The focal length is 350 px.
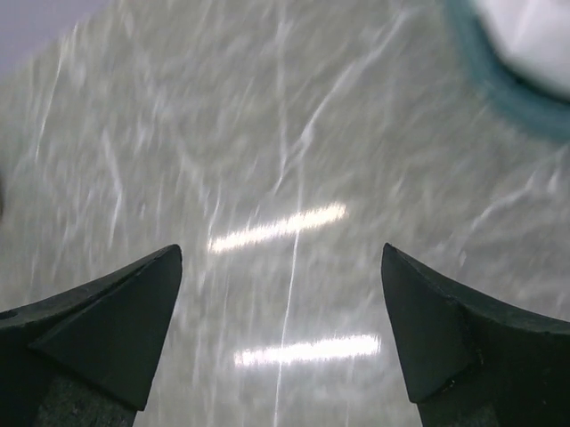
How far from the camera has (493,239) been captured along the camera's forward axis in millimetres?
293

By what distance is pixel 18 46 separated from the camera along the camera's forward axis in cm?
51.8

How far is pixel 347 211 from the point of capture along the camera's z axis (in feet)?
1.114

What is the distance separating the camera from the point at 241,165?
38.4 cm

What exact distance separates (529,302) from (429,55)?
228 mm

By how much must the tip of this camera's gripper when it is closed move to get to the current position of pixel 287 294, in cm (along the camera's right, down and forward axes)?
(0.0, 6.7, 21.2)

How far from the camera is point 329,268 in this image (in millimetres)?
345

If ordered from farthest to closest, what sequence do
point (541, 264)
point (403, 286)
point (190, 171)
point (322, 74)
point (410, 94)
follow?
point (190, 171) → point (322, 74) → point (410, 94) → point (541, 264) → point (403, 286)

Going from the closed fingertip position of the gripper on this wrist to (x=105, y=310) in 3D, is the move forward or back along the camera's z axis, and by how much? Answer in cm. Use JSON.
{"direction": "back", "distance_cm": 5.9}

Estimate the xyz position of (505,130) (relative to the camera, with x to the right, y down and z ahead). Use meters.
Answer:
(0.179, -0.068, 0.290)

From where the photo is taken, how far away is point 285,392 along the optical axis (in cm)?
36.1

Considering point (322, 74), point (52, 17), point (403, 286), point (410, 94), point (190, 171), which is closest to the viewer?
point (403, 286)

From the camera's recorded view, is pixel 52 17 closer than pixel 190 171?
No

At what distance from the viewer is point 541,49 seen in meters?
0.227

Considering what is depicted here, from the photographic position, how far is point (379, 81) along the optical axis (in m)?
0.330

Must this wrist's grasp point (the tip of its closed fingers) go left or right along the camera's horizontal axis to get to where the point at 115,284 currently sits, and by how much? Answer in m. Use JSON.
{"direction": "left", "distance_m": 0.046}

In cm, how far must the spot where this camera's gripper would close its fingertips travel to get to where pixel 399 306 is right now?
5.2

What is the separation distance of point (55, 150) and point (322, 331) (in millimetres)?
454

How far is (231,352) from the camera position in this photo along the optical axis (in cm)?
38.6

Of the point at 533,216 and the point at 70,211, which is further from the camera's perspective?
the point at 70,211

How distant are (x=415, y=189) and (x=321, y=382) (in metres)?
0.210

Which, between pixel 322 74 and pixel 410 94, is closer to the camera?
pixel 410 94

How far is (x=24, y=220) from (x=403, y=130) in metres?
0.555

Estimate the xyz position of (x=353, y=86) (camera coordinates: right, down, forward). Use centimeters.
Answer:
(5.9, -12.2, 33.9)

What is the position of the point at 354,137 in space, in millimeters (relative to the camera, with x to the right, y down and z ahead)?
(60, -72, 338)

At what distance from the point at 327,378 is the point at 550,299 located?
20.8 cm

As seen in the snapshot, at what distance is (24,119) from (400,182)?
1.843 ft
